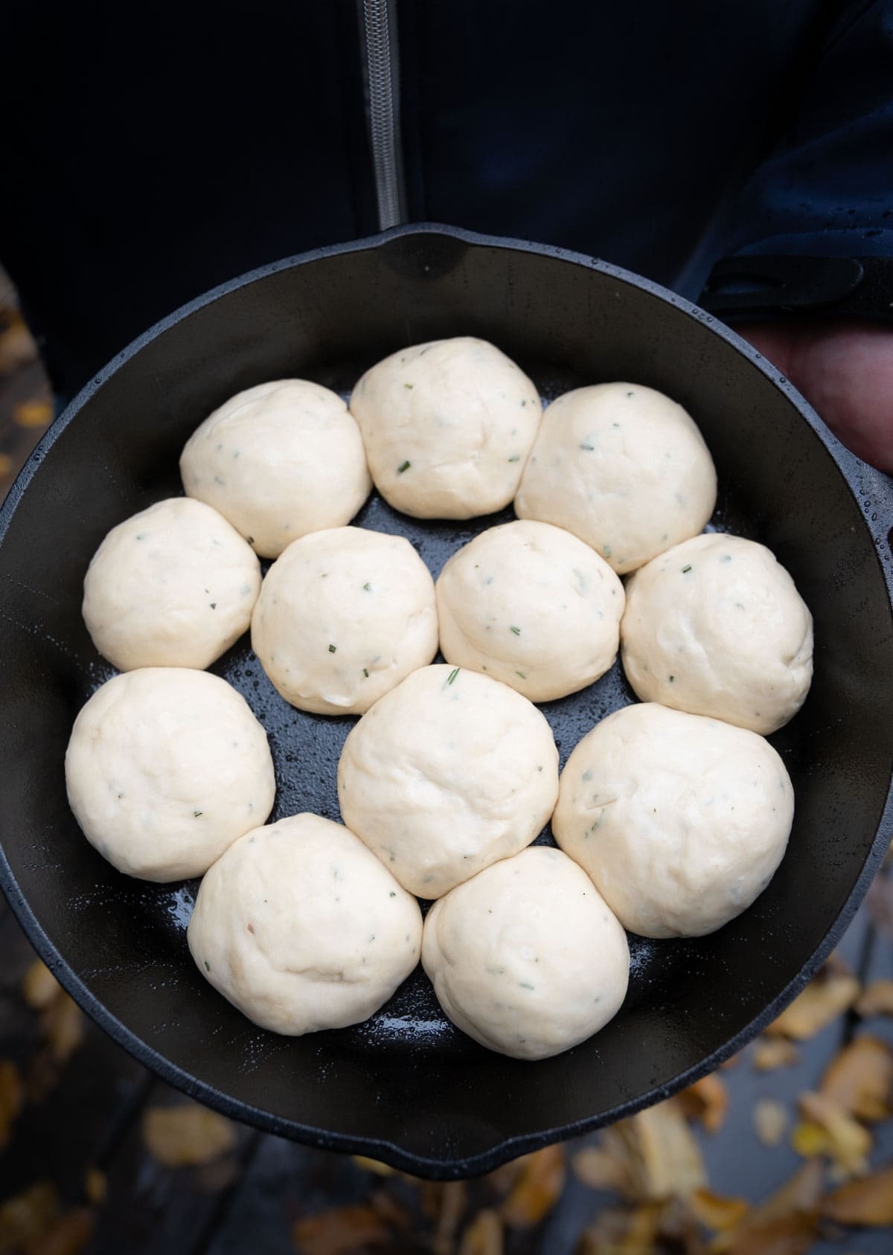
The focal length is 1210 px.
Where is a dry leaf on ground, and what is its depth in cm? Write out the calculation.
Location: (816, 1004)
Opposite edges: (770, 1034), (854, 977)
Apparent size = √((854 − 770)² + (1034 − 977)²) = 102 px
True size ≈ 7.3 cm
Distance = focal length × true size ÷ apparent size = 1210 × 7.3 ÷ 102 = 86.6 cm
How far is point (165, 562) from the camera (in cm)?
67.5
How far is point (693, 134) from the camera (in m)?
0.702
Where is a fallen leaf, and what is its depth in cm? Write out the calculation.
Location: (659, 1154)
Opposite edges: (648, 1108), (671, 1196)
Apparent size = √((671 − 648)² + (1196 − 1108)²) = 91 px
True size ≈ 6.3 cm
Distance = focal length × true size ÷ apparent size = 1210 × 6.3 ÷ 91 = 83.8 cm
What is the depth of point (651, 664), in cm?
67.9
